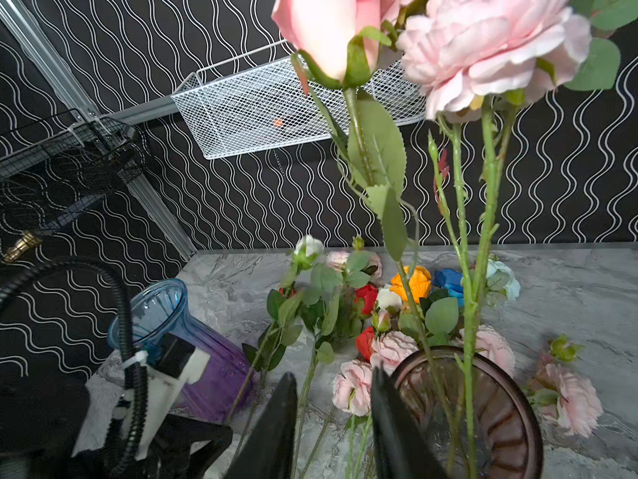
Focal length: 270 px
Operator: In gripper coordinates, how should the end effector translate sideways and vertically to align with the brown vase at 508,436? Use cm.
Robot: 12.1cm to the right, then 11.0cm down
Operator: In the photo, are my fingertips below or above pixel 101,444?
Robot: above
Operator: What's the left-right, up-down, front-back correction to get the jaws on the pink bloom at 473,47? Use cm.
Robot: 5.7cm to the right, then 10.1cm up, then 6.2cm forward
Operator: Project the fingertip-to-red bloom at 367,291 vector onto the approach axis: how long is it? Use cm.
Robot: 35.4cm
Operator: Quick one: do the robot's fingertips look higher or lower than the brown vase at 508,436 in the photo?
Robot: higher
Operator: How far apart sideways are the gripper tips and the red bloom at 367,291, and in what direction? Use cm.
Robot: 7.0cm to the right
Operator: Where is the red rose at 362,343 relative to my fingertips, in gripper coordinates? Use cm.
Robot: 4.9cm to the right, then 25.1cm down, then 24.3cm forward
